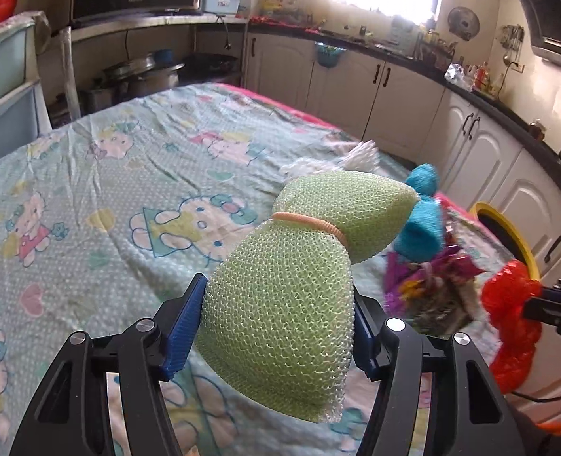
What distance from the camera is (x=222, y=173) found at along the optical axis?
279 millimetres

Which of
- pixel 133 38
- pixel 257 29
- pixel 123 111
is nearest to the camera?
pixel 123 111

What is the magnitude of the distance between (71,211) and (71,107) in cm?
43.0

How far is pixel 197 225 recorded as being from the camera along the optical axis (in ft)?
0.716

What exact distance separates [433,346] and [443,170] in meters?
1.369

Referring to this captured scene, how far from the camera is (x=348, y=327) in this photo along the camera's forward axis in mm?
75

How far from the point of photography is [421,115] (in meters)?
1.234

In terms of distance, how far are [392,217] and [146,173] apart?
0.879 ft

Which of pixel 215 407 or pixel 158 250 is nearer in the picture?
pixel 215 407

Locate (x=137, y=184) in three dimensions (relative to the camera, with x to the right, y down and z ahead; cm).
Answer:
(-16.3, -4.9, 24.2)

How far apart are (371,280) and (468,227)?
232 millimetres

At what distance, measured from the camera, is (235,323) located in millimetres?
86

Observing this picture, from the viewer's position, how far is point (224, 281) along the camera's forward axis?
100mm

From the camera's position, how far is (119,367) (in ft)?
0.164

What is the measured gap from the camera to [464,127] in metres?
0.871

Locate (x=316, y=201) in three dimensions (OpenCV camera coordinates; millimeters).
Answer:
(17, -13, 114)

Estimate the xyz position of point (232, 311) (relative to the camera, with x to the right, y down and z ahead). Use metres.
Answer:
(-0.018, 0.032, 0.089)

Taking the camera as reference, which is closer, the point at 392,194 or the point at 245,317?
the point at 245,317

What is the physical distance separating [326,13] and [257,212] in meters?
1.972

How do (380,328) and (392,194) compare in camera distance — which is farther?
(392,194)

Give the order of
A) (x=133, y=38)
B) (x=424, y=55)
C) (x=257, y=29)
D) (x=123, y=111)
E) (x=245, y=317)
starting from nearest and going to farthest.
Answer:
1. (x=245, y=317)
2. (x=123, y=111)
3. (x=133, y=38)
4. (x=257, y=29)
5. (x=424, y=55)

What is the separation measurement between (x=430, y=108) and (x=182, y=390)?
1688mm

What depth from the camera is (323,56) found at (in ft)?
3.590
